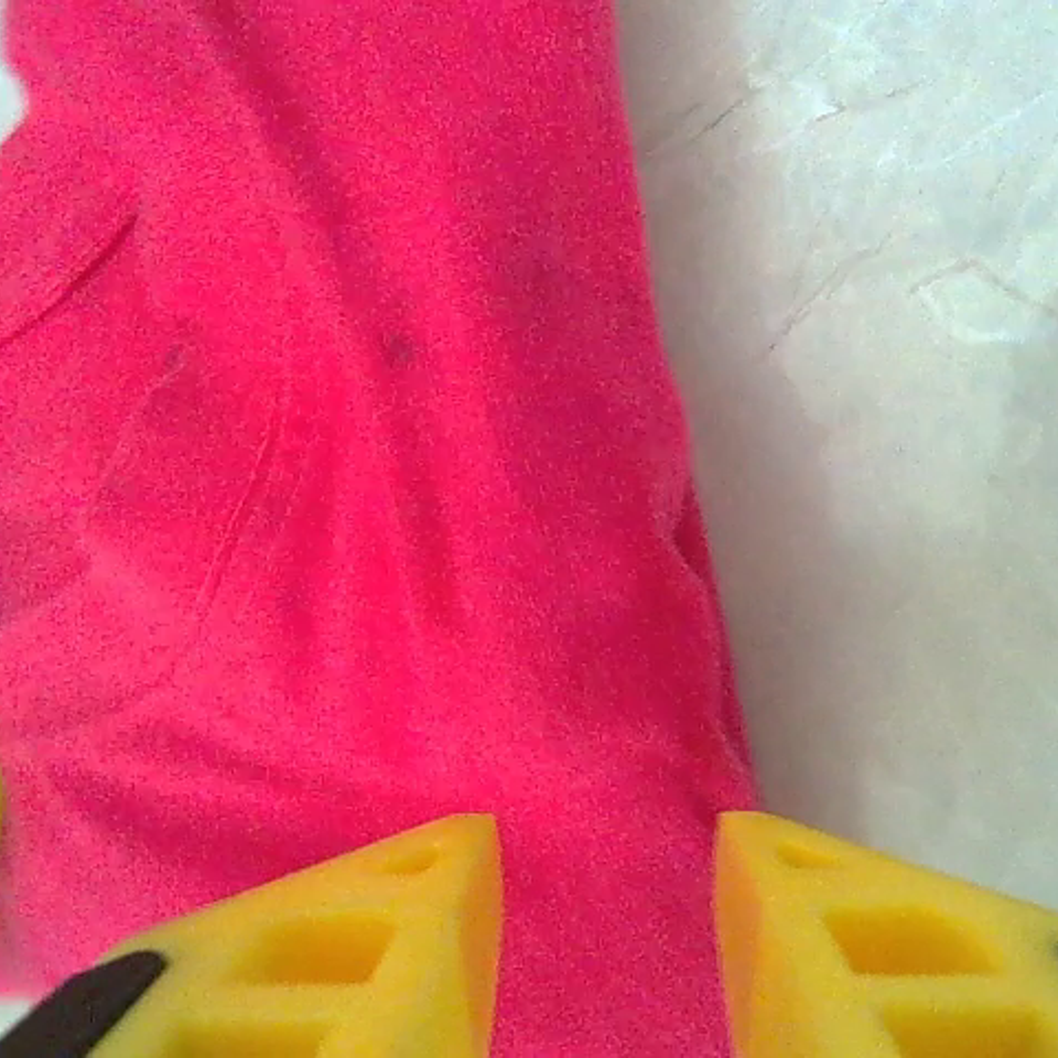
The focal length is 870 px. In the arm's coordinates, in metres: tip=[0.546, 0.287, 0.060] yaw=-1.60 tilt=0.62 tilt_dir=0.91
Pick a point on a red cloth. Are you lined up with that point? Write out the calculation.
Red cloth: pixel (316, 560)
Going straight down, the gripper lands at: (707, 771)
Gap right in the image ≈ -0.068 m
Gap up in the image ≈ 0.026 m
Image right, in the arm's axes = (cos(yaw), sin(yaw)) = (cos(-1.60), sin(-1.60)) = (-0.029, -1.000)
Image up, in the arm's axes = (-sin(yaw), cos(yaw)) = (1.000, -0.029)
Move = gap right × image right + gap up × image up = -0.068 × (-0.029, -1.000) + 0.026 × (1.000, -0.029) = (0.028, 0.067) m
New position = tip + move = (0.546, 0.287) + (0.028, 0.067) = (0.574, 0.354) m
Length of the move = √(0.028² + 0.067²) = 0.073 m
Lined up (within 0.02 m)? 0.073 ≥ 0.02, so no
